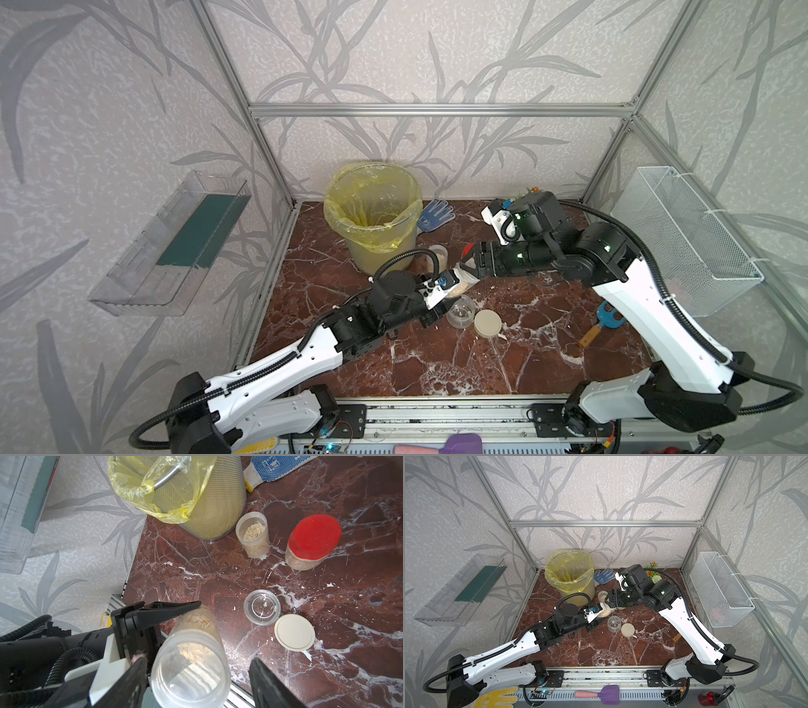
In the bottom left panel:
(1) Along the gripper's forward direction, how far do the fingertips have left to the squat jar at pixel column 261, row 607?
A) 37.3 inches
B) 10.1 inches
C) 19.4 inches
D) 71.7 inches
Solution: B
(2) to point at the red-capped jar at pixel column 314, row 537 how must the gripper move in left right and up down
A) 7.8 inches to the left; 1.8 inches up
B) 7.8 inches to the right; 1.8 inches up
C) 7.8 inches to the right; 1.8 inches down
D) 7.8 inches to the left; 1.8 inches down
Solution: B
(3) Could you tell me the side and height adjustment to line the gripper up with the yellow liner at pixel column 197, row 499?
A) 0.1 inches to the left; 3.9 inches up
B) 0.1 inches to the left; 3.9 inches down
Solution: A
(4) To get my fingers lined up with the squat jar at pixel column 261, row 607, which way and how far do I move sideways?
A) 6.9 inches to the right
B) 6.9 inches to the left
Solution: A
